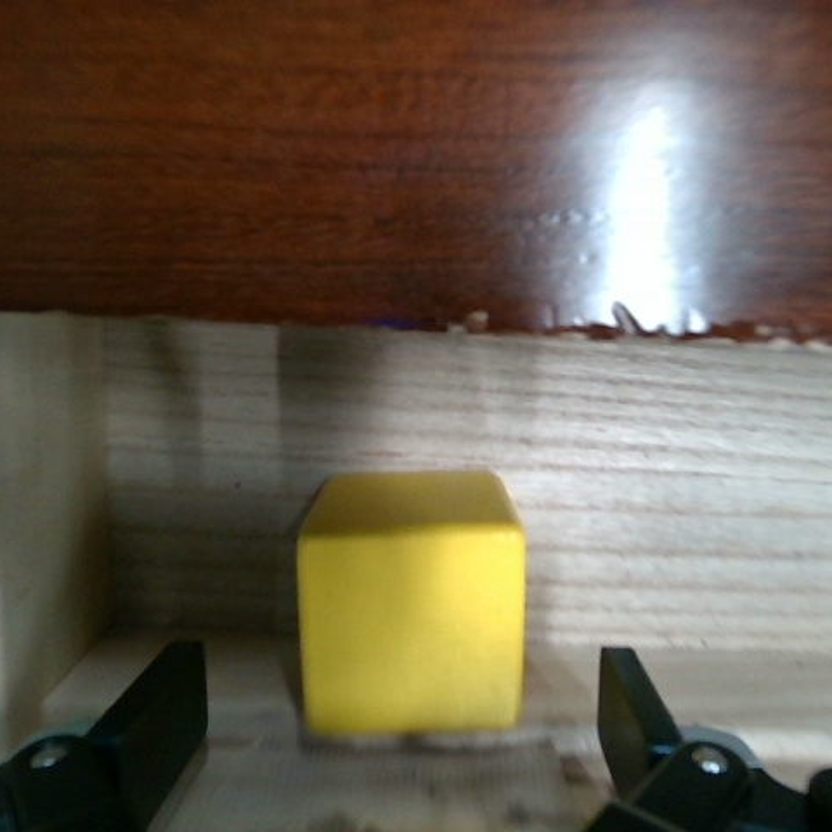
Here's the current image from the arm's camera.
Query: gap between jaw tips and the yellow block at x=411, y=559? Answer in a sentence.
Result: Distance from the claw tips to the yellow block at x=411, y=559 is estimated at 3.7 cm.
